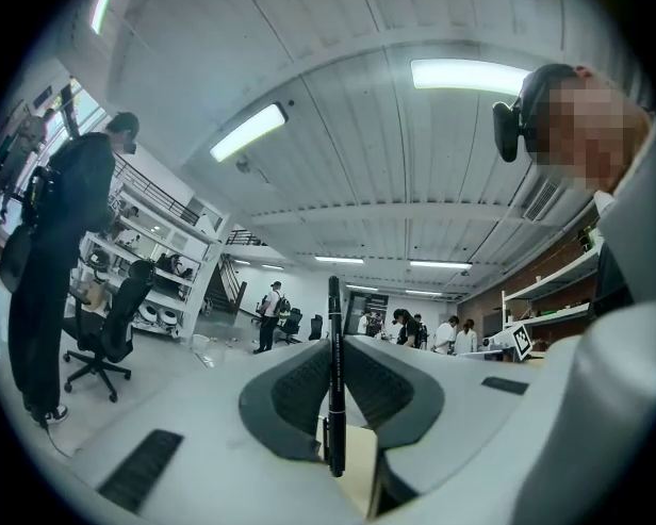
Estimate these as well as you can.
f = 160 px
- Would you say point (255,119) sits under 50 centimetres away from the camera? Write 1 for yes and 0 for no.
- 0
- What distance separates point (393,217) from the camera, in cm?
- roughly 221.0 centimetres
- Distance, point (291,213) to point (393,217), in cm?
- roughly 185.2 centimetres
